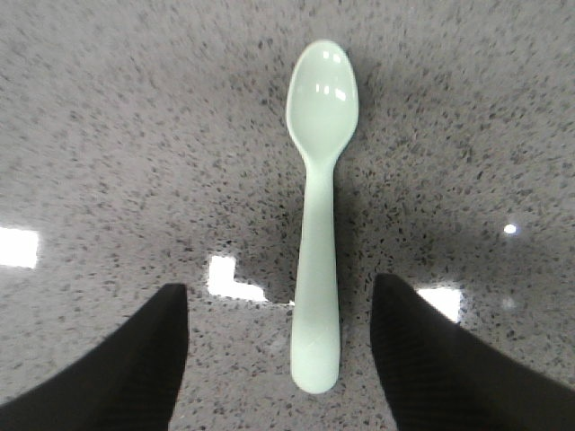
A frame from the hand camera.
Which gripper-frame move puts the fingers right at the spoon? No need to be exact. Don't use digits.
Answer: right two centimetres, then up four centimetres, then forward ten centimetres
